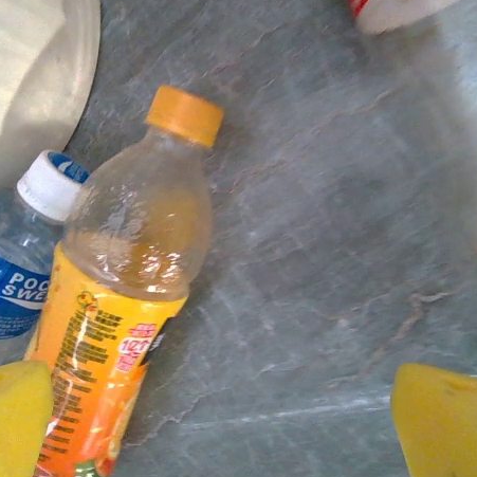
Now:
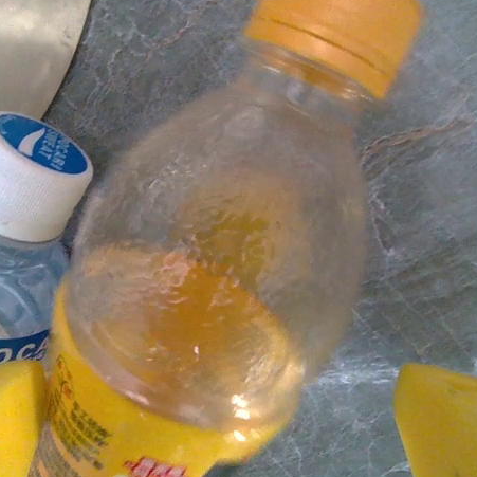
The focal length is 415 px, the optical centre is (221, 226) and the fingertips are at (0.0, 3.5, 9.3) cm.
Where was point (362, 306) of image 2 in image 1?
[239, 266]
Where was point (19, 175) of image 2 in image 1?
[57, 182]
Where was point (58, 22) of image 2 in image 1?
[70, 108]
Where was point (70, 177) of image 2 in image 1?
[82, 185]
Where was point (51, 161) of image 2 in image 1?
[74, 176]
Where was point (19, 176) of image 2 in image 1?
[57, 182]
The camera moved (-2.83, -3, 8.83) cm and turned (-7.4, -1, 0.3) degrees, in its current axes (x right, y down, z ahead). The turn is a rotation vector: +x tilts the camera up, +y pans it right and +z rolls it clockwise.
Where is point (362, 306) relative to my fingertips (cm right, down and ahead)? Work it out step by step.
Match in image 1: (239, 266)
Lens distortion: small
With the camera's turn undone = (239, 266) rotated by (7.4, 1, -0.3) degrees = (246, 212)
Disparity in x = 246 − 362 = -116 px
Pixels from centre = 246 − 221 = 25 px
Depth = (focal length × move right − pixels from centre × move ahead) ÷ disparity = (415 × (-2.83) − 25 × 8.83) ÷ (-116) = (-1174.45 − 220.75) ÷ (-116) = -1395.2 ÷ (-116) = 12.0 cm
Right of the camera = (x − centre x) × depth ÷ focal length = (362 − 221) × 12.0 ÷ 415 = 4.1 cm
Down from the camera = (y − centre y) × depth ÷ focal length = (306 − 226) × 12.0 ÷ 415 = 2.3 cm
From the fingertips = (right, down, depth) − fingertips = (4.1, 2.3, 12.0) − (0.0, 3.5, 9.3) = (4.1, -1.2, 2.7) cm
Between the fingers? no
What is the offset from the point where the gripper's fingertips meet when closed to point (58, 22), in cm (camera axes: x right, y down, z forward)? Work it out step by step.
Match in image 1: (70, 108)
Lens distortion: small
With the camera's turn undone = (70, 108) rotated by (7.4, 1, -0.3) degrees = (71, 49)
Disparity in y = 49 − 22 = 27 px
Pixels from centre = 49 − 226 = -177 px
Depth = (focal length × move down − pixels from centre × move ahead) ÷ disparity = (415 × (-3) − (-177) × 8.83) ÷ 27 = (-1245 − (-1562.91)) ÷ 27 = 317.91 ÷ 27 = 11.8 cm
Right of the camera = (x − centre x) × depth ÷ focal length = (58 − 221) × 11.8 ÷ 415 = -4.6 cm
Down from the camera = (y − centre y) × depth ÷ focal length = (22 − 226) × 11.8 ÷ 415 = -5.8 cm
From the fingertips = (right, down, depth) − fingertips = (-4.6, -5.8, 11.8) − (0.0, 3.5, 9.3) = (-4.6, -9.3, 2.5) cm
Between the fingers? no
